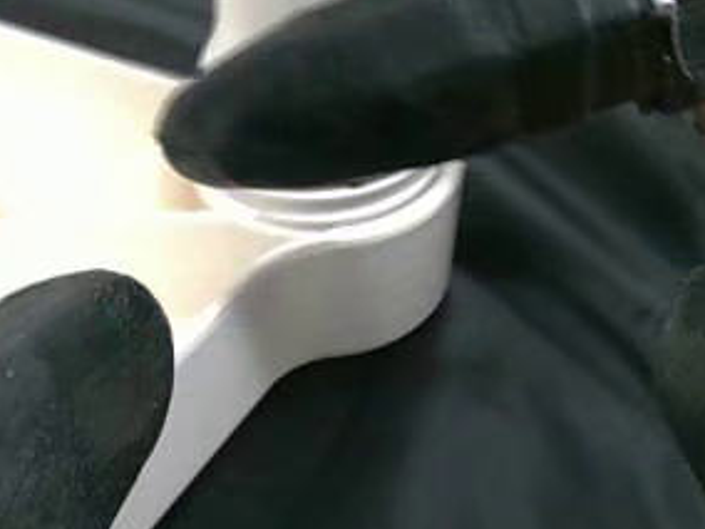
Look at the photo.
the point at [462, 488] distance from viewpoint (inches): 7
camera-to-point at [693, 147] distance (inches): 10
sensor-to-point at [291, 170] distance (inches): 6
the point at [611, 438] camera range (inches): 8
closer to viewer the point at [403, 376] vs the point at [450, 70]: point at [450, 70]
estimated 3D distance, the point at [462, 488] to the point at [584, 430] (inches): 1
